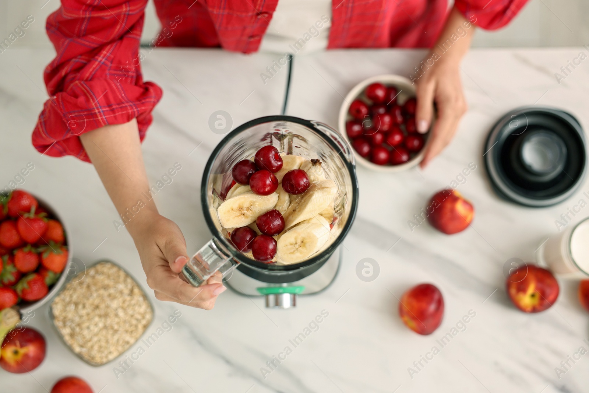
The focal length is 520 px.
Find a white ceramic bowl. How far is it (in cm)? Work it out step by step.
Location: (401, 99)
Opposite edges: (371, 77), (393, 171)
Size in the image = √((393 - 371)² + (171 - 77)²) = 97 px
Physical size ≈ 12.8 cm
Depth = focal length × physical size / size in the image = 520 × 12.8 / 97 = 68.6 cm
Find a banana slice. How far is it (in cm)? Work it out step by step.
Location: (245, 209)
Opposite edges: (219, 218), (277, 197)
Size in the image = √((277 - 219)² + (218 - 197)²) = 62 px
Physical size ≈ 5.7 cm
Depth = focal length × physical size / size in the image = 520 × 5.7 / 62 = 47.8 cm
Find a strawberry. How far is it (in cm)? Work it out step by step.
Location: (31, 226)
Opposite edges: (31, 242), (33, 206)
Size in the image = √((33 - 31)² + (242 - 206)²) = 36 px
Physical size ≈ 4.4 cm
Depth = focal length × physical size / size in the image = 520 × 4.4 / 36 = 63.6 cm
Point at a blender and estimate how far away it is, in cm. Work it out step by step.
Location: (219, 184)
Opposite edges: (246, 294), (306, 120)
Size in the image = √((306 - 246)² + (294 - 120)²) = 184 px
Physical size ≈ 17.5 cm
Depth = focal length × physical size / size in the image = 520 × 17.5 / 184 = 49.5 cm
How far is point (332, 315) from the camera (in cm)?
69.3
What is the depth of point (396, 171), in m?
0.686
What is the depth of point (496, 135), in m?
0.714
